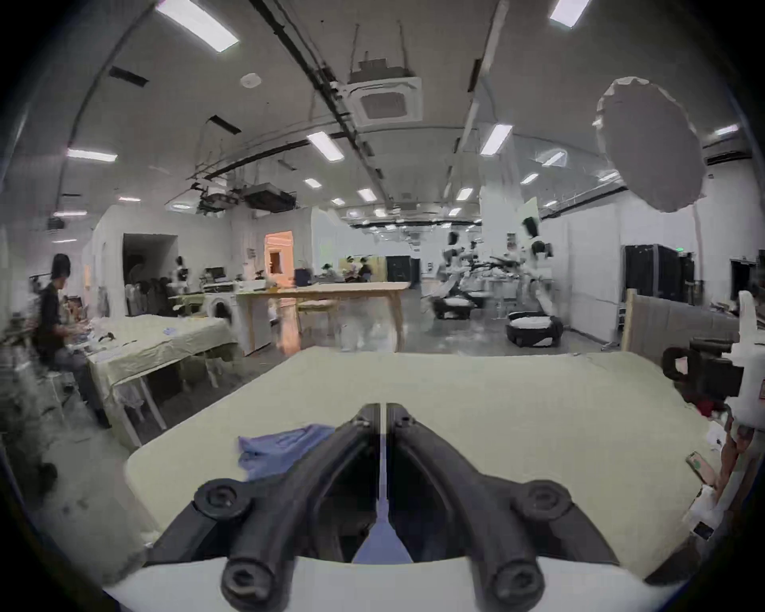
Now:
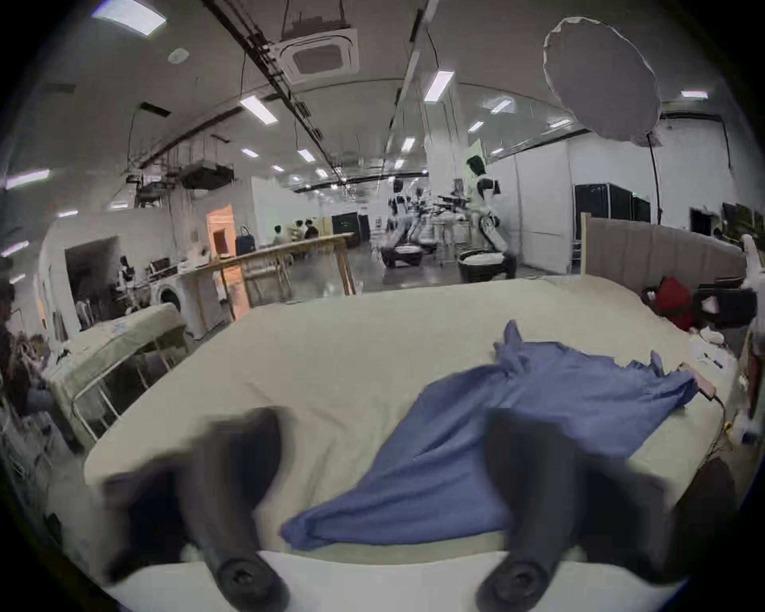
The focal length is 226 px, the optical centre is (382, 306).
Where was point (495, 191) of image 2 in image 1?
[547, 255]
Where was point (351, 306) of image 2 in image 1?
[410, 364]
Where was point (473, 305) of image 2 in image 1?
[522, 377]
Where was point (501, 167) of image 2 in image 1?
[553, 227]
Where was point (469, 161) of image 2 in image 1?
[524, 222]
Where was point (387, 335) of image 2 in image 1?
[446, 400]
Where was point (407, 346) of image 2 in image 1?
[464, 413]
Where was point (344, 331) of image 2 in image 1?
[406, 390]
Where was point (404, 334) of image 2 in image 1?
[461, 401]
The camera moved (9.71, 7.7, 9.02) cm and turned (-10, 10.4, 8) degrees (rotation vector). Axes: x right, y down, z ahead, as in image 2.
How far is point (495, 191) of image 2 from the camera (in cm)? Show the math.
Match in image 1: (547, 255)
Lens distortion: too large to triangulate
Estimated depth ≈ 215.3 cm
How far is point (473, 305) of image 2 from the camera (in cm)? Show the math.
Match in image 1: (522, 377)
Lens distortion: too large to triangulate
Estimated depth ≈ 84.4 cm
